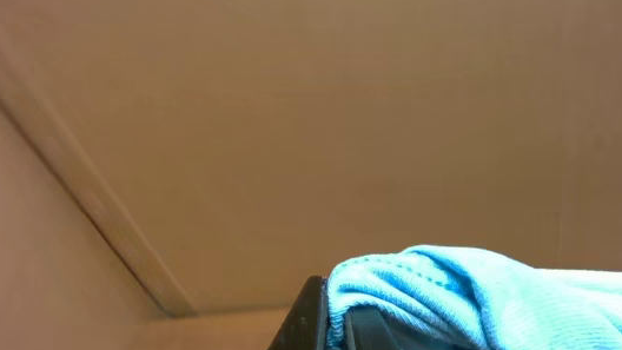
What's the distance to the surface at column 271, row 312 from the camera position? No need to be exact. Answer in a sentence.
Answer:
The surface at column 271, row 312 lies at roughly 72 cm from the camera.
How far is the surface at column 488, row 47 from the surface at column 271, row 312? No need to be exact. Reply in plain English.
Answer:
Straight-line distance, the surface at column 488, row 47 to the surface at column 271, row 312: 57 cm.
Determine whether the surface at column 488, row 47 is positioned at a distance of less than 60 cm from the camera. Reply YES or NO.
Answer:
YES
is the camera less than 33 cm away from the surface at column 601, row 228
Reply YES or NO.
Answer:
NO
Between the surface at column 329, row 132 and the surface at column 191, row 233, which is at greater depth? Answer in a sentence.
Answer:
Between the surface at column 191, row 233 and the surface at column 329, row 132, the one that lies farther from the camera is the surface at column 191, row 233.
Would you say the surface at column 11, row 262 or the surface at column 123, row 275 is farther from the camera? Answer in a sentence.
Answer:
Of the surface at column 11, row 262 and the surface at column 123, row 275, the more distant from the viewpoint is the surface at column 123, row 275.
